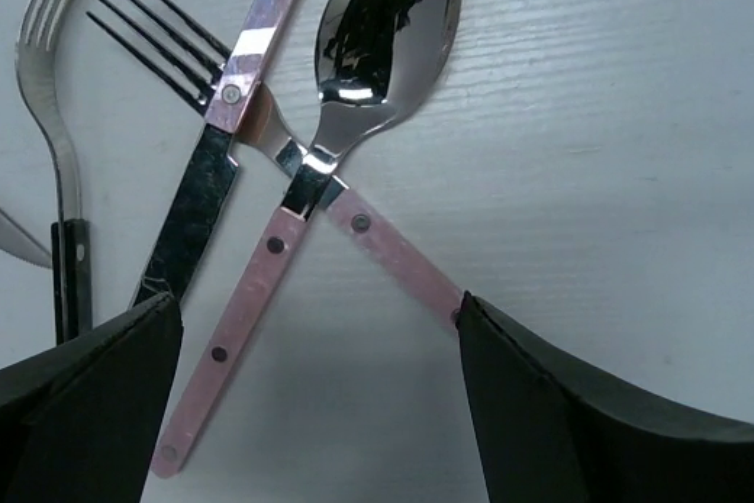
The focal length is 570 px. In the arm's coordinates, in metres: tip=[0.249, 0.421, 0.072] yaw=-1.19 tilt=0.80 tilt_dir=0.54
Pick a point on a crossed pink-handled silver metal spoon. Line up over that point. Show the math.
Crossed pink-handled silver metal spoon: pixel (380, 15)
Spot straight below the gripper: (350, 279)
Error right in the image ≈ 0.011 m
Error up in the image ≈ 0.084 m
Image right, in the arm's axes = (cos(yaw), sin(yaw)) = (cos(-1.19), sin(-1.19)) = (0.372, -0.928)
Image up, in the arm's axes = (-sin(yaw), cos(yaw)) = (0.928, 0.372)
Move = error right × image right + error up × image up = 0.011 × (0.372, -0.928) + 0.084 × (0.928, 0.372) = (0.082, 0.021) m
New position = tip + move = (0.249, 0.421) + (0.082, 0.021) = (0.331, 0.442) m
Length of the move = √(0.082² + 0.021²) = 0.085 m
Lined up already (within 0.02 m)? 0.085 ≥ 0.02, so no
